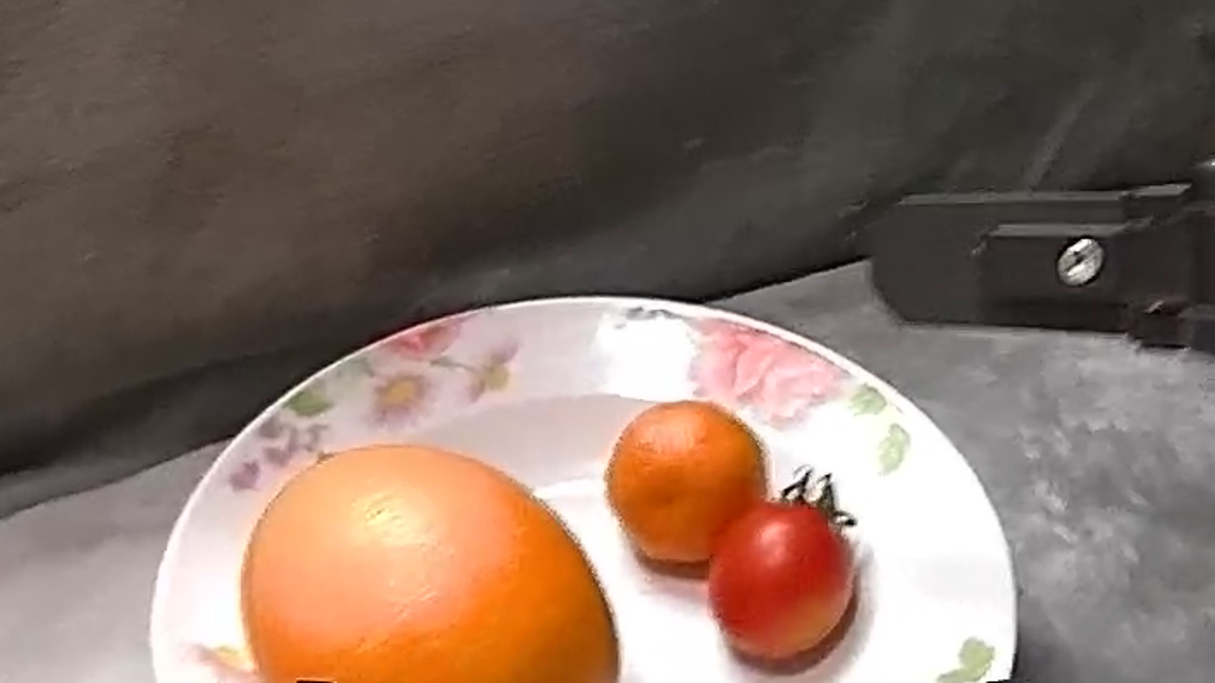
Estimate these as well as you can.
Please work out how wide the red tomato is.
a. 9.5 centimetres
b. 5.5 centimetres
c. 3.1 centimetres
c
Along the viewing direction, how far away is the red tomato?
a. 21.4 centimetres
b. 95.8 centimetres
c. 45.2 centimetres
a
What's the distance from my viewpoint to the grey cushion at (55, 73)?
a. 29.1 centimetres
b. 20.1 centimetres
b
